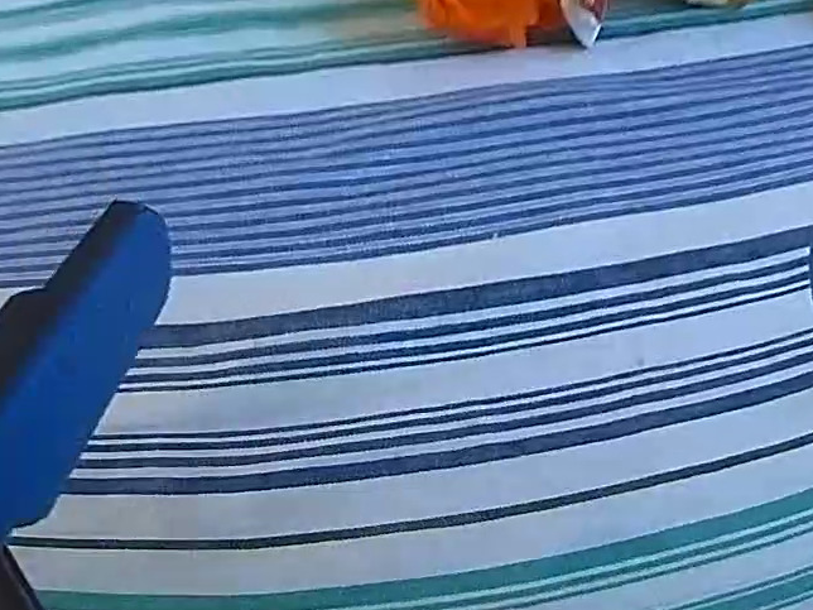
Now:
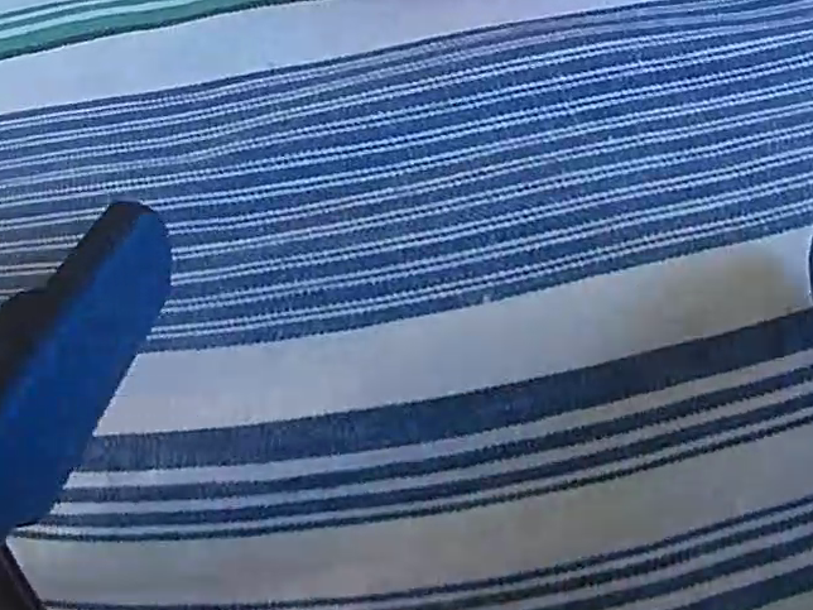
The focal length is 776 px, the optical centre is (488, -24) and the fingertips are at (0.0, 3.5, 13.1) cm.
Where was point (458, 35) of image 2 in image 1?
[478, 88]
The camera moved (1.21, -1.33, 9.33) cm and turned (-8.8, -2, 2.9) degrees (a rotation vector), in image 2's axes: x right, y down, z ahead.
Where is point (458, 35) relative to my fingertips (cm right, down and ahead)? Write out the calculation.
In image 1: (478, 88)
Lens distortion: small
Without the rotation = (478, 88) rotated by (8.8, 2, -2.9) degrees = (508, -32)
Disparity in y = -32 - 35 = -67 px
Pixels from centre = -32 - (-24) = -8 px
Depth = (focal length * move down - pixels from centre * move ahead) / disparity = (776 * (-1.33) - (-8) * 9.33) / (-67) = (-1032.08 - (-74.64)) / (-67) = -957.44 / (-67) = 14.3 cm
Right of the camera = (x - centre x) * depth / focal length = (458 - 488) * 14.3 / 776 = -0.6 cm
Down from the camera = (y - centre y) * depth / focal length = (35 - (-24)) * 14.3 / 776 = 1.1 cm
From the fingertips = (right, down, depth) - fingertips = (-0.6, 1.1, 14.3) - (0.0, 3.5, 13.1) = (-0.6, -2.4, 1.2) cm
If I closed now, would that point be between the fingertips? no
